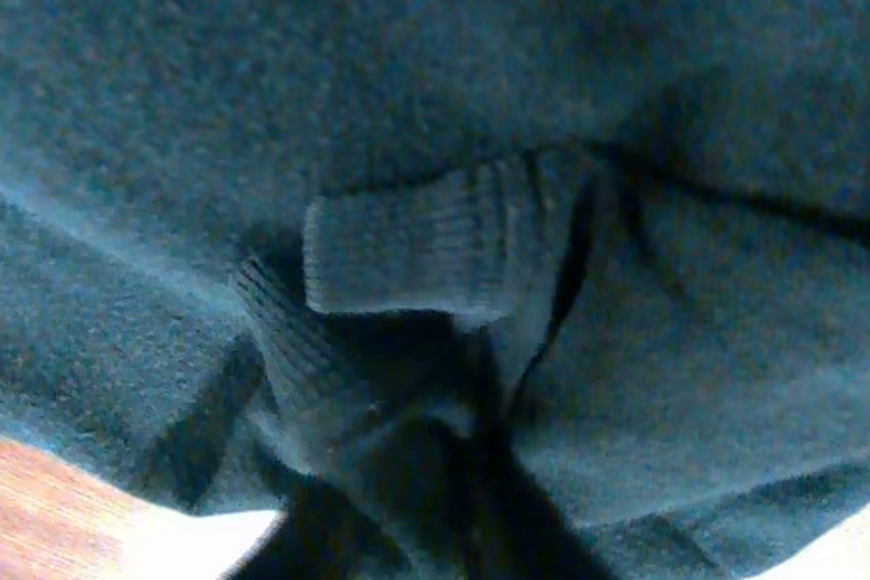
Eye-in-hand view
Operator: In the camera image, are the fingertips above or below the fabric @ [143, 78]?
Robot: below
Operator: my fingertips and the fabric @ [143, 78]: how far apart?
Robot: approx 74 millimetres
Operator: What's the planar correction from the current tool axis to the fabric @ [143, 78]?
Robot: 44 millimetres left, then 52 millimetres up
